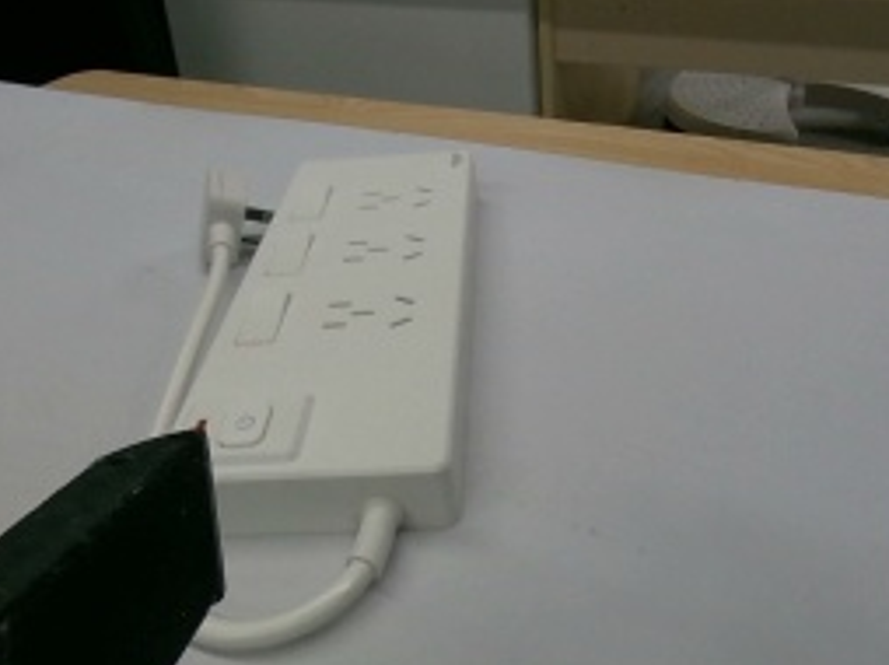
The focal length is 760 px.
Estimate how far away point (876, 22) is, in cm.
123.8
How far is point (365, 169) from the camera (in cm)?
35.7
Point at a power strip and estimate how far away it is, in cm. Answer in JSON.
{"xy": [323, 397], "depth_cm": 23.3}
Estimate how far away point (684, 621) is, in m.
0.193
